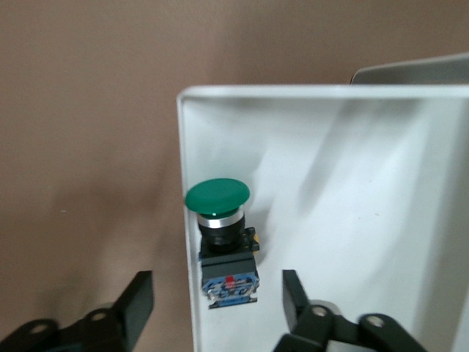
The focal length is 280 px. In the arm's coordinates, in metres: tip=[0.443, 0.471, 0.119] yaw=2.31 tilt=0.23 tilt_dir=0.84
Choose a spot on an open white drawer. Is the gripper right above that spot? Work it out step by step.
Open white drawer: pixel (351, 182)
Going straight down, the gripper lands at: (218, 266)
Gap right in the picture ~ 0.103 m
Gap up in the picture ~ 0.032 m
Picture right, in the arm's axes = (cos(yaw), sin(yaw)) = (cos(2.31), sin(2.31)) = (-0.674, 0.739)
Picture up, in the arm's axes = (-sin(yaw), cos(yaw)) = (-0.739, -0.674)
Move = gap right * picture right + gap up * picture up = 0.103 * (-0.674, 0.739) + 0.032 * (-0.739, -0.674) = (-0.093, 0.055) m
Target = tip + move = (0.443, 0.471) + (-0.093, 0.055) = (0.350, 0.526) m
Distance to move = sqrt((-0.093)**2 + 0.055**2) = 0.108 m
Lined up (within 0.02 m)? 0.108 >= 0.02, so no
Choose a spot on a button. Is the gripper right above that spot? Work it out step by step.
Button: pixel (220, 242)
Going straight down, the gripper lands at: (218, 266)
Gap right in the picture ~ 0.001 m
Gap up in the picture ~ 0.011 m
Picture right, in the arm's axes = (cos(yaw), sin(yaw)) = (cos(2.31), sin(2.31)) = (-0.674, 0.739)
Picture up, in the arm's axes = (-sin(yaw), cos(yaw)) = (-0.739, -0.674)
Move = gap right * picture right + gap up * picture up = 0.001 * (-0.674, 0.739) + 0.011 * (-0.739, -0.674) = (-0.009, -0.007) m
Target = tip + move = (0.443, 0.471) + (-0.009, -0.007) = (0.434, 0.464) m
Distance to move = sqrt((-0.009)**2 + (-0.007)**2) = 0.011 m
Lined up (within 0.02 m)? 0.011 < 0.02, so yes
